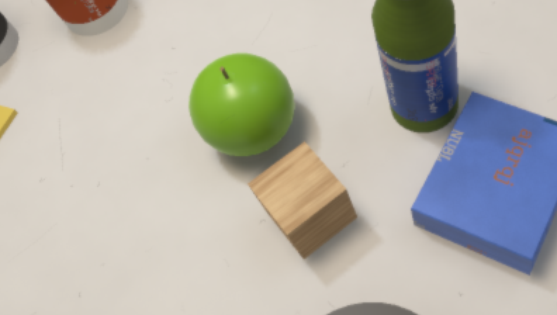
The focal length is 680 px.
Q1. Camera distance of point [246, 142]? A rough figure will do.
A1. 43 cm

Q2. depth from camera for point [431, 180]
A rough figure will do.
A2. 40 cm

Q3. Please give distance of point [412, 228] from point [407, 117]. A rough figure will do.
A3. 7 cm

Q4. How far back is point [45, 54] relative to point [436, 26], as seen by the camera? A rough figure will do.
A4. 21 cm

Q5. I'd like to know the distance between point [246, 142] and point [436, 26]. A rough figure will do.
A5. 14 cm

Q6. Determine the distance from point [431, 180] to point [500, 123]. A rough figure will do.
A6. 6 cm

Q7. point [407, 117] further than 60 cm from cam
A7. nope

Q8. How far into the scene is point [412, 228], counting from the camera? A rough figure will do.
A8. 42 cm

